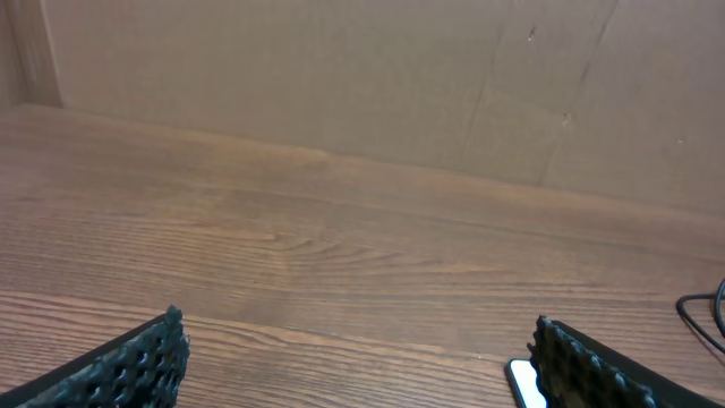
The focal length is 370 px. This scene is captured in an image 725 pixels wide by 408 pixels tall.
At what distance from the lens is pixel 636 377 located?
6.5cm

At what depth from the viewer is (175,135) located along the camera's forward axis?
1.908 feet

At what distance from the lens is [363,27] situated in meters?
0.532

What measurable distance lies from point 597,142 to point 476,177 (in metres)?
0.203

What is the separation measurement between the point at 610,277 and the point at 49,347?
1.762 feet

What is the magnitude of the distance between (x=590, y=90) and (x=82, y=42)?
78.1 cm

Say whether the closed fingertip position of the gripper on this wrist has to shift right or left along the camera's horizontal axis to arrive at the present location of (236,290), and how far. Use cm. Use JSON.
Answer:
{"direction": "left", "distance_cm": 11.1}

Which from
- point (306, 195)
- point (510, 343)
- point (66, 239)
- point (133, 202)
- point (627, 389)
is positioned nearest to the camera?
point (627, 389)

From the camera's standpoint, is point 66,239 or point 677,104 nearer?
point 66,239

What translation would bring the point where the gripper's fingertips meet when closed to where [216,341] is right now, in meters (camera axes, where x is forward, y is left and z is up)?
(0.182, 0.110, -0.070)

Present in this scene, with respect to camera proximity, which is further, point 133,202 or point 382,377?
point 133,202

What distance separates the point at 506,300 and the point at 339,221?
0.667ft

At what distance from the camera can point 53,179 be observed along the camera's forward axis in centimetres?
42.6

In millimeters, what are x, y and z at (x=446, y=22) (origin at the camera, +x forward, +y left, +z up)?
(525, -119, 262)

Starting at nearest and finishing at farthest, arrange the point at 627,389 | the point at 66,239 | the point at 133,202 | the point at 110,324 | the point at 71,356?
the point at 627,389
the point at 71,356
the point at 110,324
the point at 66,239
the point at 133,202

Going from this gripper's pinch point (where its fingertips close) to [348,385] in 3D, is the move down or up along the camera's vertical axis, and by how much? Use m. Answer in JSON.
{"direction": "down", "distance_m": 0.096}

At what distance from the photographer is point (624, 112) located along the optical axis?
0.574m

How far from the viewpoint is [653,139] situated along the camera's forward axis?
1.943ft

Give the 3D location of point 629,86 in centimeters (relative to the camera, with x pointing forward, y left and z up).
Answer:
(55.6, -40.5, 18.0)

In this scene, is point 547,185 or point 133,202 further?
point 547,185

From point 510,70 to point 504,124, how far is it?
0.082 metres

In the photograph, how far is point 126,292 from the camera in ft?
0.992

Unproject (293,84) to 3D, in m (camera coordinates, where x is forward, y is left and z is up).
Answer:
(0.574, 0.109, 0.188)

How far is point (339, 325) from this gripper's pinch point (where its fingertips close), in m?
0.224

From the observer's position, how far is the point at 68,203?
1.287 ft

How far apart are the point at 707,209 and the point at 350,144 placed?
64.0 centimetres

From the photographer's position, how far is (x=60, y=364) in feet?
0.799
